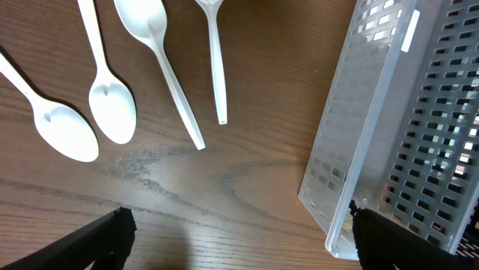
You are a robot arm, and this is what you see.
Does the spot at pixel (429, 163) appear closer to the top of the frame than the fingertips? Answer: yes
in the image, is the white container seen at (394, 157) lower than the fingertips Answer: no
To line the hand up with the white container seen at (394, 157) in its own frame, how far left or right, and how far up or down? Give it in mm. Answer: right by 184 mm; down by 78 mm
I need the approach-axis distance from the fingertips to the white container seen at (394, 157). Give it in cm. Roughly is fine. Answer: ~18 cm
